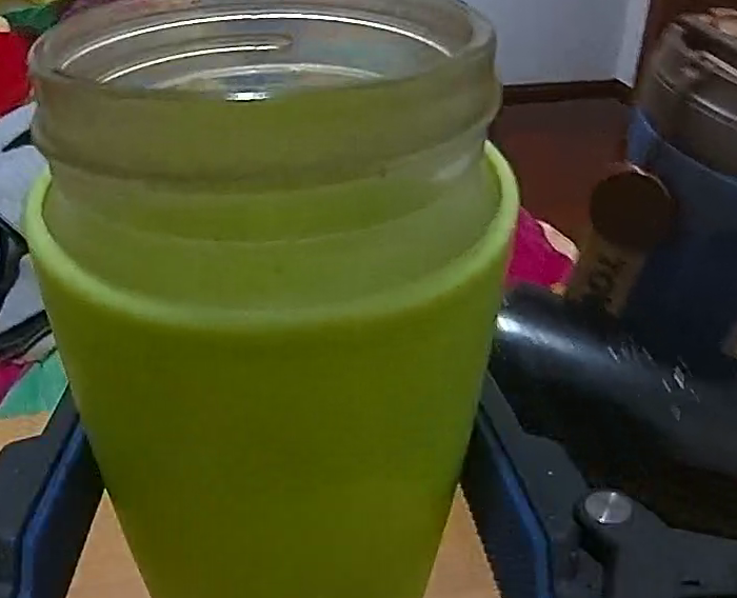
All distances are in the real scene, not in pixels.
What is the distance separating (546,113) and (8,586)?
2.434 m

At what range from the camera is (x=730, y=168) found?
184 millimetres

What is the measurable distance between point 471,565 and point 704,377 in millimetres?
100

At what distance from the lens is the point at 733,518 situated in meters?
0.187

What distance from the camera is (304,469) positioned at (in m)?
0.072

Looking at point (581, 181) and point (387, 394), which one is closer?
point (387, 394)

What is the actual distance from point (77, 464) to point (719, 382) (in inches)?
7.63

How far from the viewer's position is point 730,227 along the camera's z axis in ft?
0.645

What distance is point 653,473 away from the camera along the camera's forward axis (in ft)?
0.646

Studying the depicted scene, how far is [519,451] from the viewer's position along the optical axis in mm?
95

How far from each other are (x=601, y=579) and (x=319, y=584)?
0.043 m

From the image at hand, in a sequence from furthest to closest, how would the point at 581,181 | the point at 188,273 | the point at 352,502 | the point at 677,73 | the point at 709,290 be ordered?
the point at 581,181 → the point at 709,290 → the point at 677,73 → the point at 352,502 → the point at 188,273

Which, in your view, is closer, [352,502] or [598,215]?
[352,502]

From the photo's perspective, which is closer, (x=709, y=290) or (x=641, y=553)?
(x=641, y=553)

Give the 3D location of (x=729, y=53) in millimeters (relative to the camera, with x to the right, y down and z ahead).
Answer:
(126, -78, 185)

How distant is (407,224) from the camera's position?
59 millimetres

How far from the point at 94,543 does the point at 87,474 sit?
137mm

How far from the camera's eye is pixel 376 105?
5.1 cm

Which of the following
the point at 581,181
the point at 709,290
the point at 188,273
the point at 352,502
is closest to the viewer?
the point at 188,273

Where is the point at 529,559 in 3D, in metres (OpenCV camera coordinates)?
(0.021, 0.034, 0.077)

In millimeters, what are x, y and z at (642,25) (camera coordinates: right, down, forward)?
(1120, -1031, 2238)

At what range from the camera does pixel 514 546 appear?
84 mm
